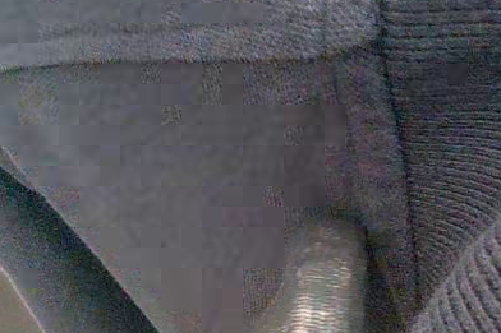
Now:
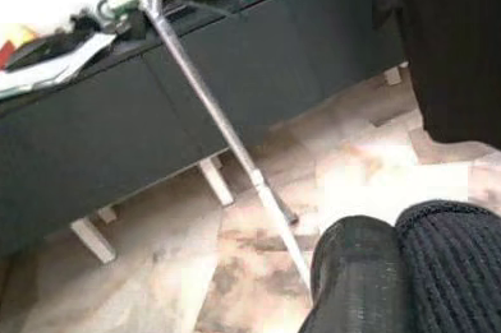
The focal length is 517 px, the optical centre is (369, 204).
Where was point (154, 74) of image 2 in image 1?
hidden
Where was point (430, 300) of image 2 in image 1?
on the gripper
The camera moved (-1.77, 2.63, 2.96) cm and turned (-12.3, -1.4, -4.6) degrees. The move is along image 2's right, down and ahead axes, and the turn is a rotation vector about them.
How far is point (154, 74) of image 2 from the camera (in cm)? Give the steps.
In image 1: hidden, so can't triangulate
Estimated depth ≈ 123.2 cm
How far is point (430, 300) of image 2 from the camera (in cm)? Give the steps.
In image 1: it moves with the camera, so can't triangulate
Estimated depth ≈ 7.0 cm
